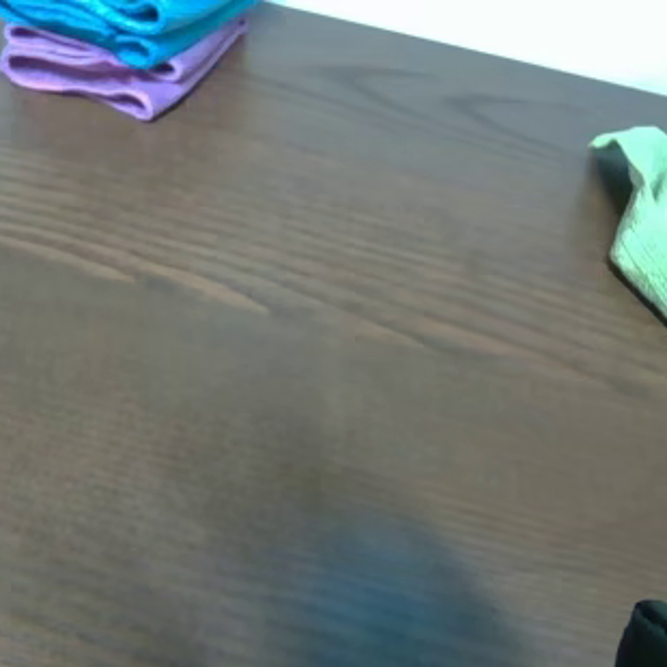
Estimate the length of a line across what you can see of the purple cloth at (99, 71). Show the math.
True size ≈ 12.4 cm
Edge pixels: (7, 75), (212, 68)
Size in the image = √((212 - 7)² + (75 - 68)²) = 205 px
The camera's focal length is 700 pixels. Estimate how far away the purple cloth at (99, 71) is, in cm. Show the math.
Depth = focal length · true size / size in the image = 700 · 12.4 / 205 = 42.3 cm
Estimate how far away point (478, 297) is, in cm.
35.1
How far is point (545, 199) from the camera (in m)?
0.42
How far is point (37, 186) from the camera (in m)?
0.35
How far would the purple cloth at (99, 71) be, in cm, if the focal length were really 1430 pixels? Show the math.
Depth = focal length · true size / size in the image = 1430 · 12.4 / 205 = 86.5 cm
